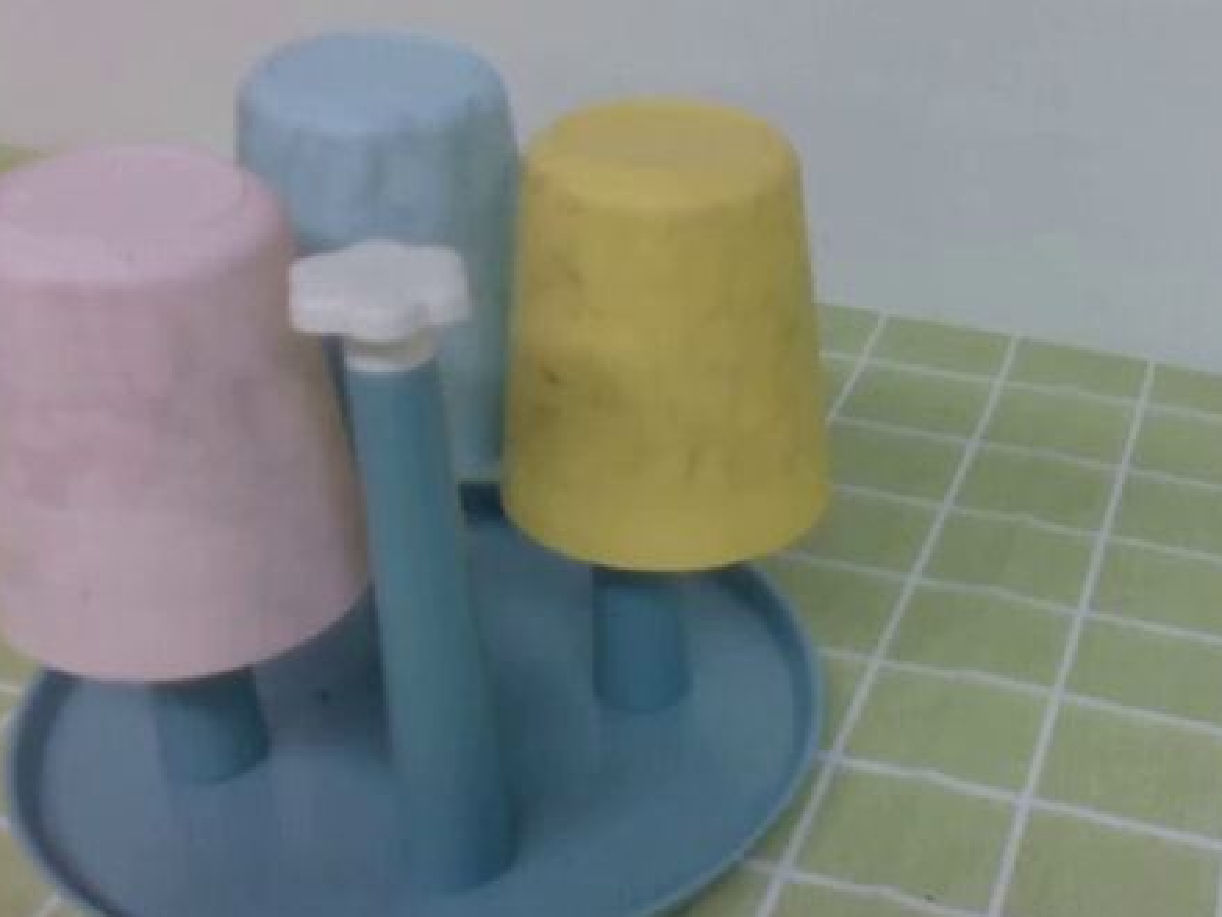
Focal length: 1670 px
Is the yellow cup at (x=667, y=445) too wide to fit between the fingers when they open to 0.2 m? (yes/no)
No
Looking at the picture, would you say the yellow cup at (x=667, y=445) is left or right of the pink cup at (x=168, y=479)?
Right
